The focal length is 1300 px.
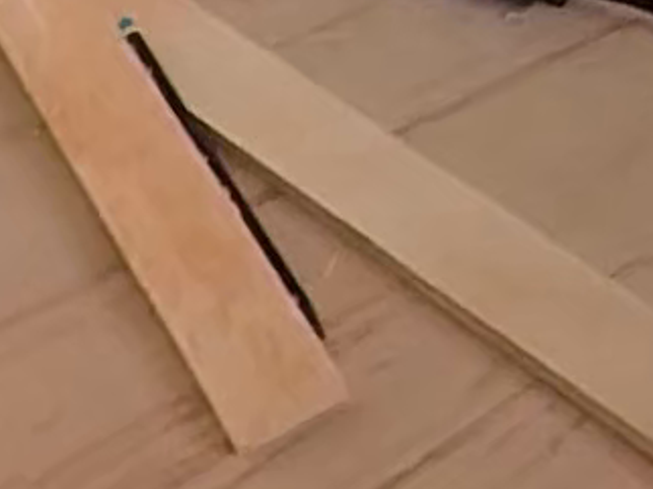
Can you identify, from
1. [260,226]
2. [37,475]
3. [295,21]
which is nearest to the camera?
[37,475]

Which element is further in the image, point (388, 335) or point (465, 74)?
point (465, 74)

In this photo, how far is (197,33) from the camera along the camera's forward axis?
56.8 centimetres

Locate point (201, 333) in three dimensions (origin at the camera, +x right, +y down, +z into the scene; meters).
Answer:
(-0.047, 0.034, 0.492)

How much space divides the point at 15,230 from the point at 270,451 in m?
0.14

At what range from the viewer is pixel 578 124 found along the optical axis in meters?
0.56

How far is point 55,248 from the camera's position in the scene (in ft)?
1.74

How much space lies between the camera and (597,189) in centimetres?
54.9

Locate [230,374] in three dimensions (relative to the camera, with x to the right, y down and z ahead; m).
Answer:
(-0.036, 0.049, 0.490)

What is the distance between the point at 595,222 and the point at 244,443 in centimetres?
17.2

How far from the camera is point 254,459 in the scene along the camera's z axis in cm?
48.2

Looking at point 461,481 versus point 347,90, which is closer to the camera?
point 461,481

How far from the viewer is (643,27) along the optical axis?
58.9 centimetres

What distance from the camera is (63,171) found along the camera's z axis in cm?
54.0

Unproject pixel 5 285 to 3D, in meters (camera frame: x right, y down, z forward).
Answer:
(-0.130, 0.016, 0.521)

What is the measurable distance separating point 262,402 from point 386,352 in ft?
0.17

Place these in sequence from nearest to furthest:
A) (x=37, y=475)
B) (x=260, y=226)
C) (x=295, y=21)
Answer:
(x=37, y=475), (x=260, y=226), (x=295, y=21)

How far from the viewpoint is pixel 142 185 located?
51.5cm

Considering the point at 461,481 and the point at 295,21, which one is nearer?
the point at 461,481

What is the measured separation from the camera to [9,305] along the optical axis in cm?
51.6

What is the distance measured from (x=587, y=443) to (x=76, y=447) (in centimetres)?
19.1

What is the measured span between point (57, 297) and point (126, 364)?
0.04 meters
